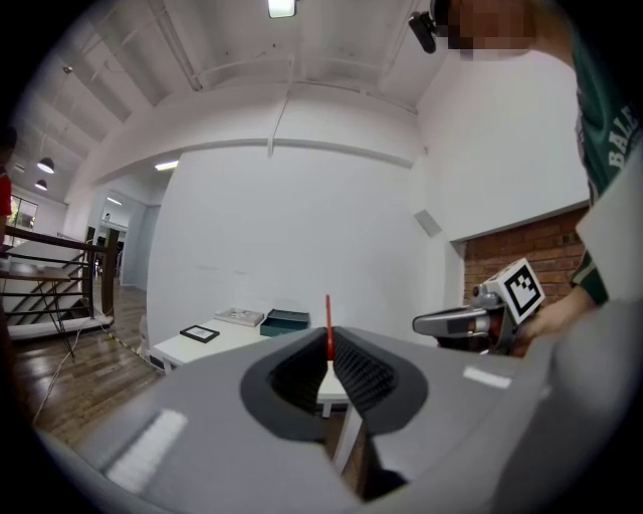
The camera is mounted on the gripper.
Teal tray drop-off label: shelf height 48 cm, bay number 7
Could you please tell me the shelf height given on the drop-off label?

The shelf height on the label is 48 cm.

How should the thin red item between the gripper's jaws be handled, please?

Grip it gently but steadily so that it doesn't slip or bend.

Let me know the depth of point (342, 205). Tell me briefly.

That's 40.9 in.

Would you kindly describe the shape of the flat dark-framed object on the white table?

It is a flat rectangle with a dark border.

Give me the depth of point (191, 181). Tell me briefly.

Roughly 39.0 in.

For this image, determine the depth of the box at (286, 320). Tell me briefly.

I'd say 31.5 in.

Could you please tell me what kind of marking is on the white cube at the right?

A black-and-white square marker

